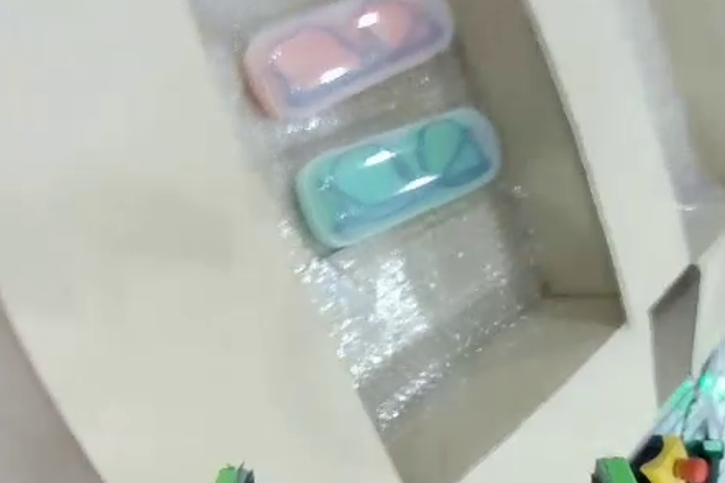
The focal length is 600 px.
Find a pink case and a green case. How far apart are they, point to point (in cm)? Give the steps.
Pink case: at (350, 45), depth: about 38.3 cm
Green case: at (398, 176), depth: about 38.7 cm
Offset across the image: about 10.1 cm
Depth offset = 38.7 - 38.3 = 0.4 cm
Total distance = sqrt(offset across the image^2 + depth offset^2) = sqrt(10.1^2 + 0.4^2) = 10.1 cm
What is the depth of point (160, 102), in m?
0.242
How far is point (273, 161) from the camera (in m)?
0.372
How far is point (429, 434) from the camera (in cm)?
38.2
